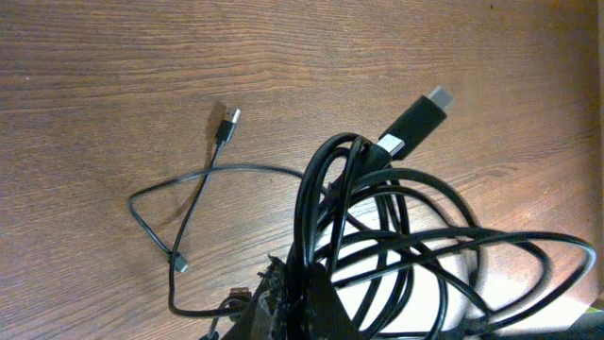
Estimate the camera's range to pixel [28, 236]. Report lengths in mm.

Roughly 205 mm.

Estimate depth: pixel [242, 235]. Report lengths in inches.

Roughly 11.0 in.

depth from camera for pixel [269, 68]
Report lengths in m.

Roughly 0.287 m.

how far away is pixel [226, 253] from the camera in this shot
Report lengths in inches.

Roughly 10.7 in.

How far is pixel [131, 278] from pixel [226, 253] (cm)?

Roughly 7.5 cm.

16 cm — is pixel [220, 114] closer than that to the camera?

No.

